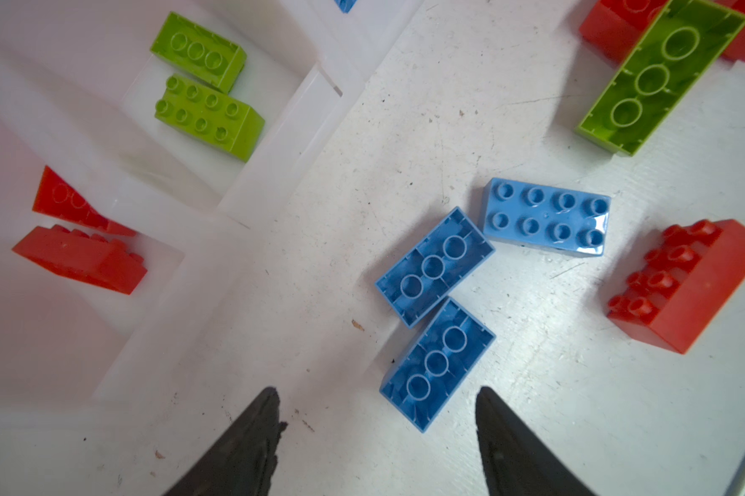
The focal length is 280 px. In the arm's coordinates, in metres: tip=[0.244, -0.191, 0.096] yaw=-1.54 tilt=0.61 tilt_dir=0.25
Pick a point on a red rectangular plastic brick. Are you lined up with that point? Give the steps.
Red rectangular plastic brick: at (674, 297)
Spot straight below the gripper: (395, 348)
Gap right in the image: about 0.137 m
Gap up in the image: about 0.031 m
Image right, in the arm's axes = (cos(yaw), sin(yaw)) = (cos(-1.54), sin(-1.54)) = (0.031, -1.000)
Image up, in the arm's axes = (-sin(yaw), cos(yaw)) = (1.000, 0.031)
Move = gap right * image right + gap up * image up = 0.137 * (0.031, -1.000) + 0.031 * (1.000, 0.031) = (0.035, -0.136) m
New position = tip + move = (0.244, -0.191) + (0.035, -0.136) = (0.279, -0.327) m
Length of the move = sqrt(0.035^2 + (-0.136)^2) = 0.140 m
Lined up (within 0.02 m)? 0.140 >= 0.02, so no
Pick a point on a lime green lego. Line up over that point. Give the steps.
Lime green lego: at (693, 29)
Spot straight below the gripper: (395, 348)
Gap right in the image: about 0.148 m
Gap up in the image: about 0.151 m
Image right, in the arm's axes = (cos(yaw), sin(yaw)) = (cos(-1.54), sin(-1.54)) = (0.031, -1.000)
Image up, in the arm's axes = (-sin(yaw), cos(yaw)) = (1.000, 0.031)
Move = gap right * image right + gap up * image up = 0.148 * (0.031, -1.000) + 0.151 * (1.000, 0.031) = (0.156, -0.143) m
New position = tip + move = (0.244, -0.191) + (0.156, -0.143) = (0.400, -0.334) m
Length of the move = sqrt(0.156^2 + (-0.143)^2) = 0.212 m
Lined up to begin with (within 0.02 m)? 0.212 >= 0.02, so no
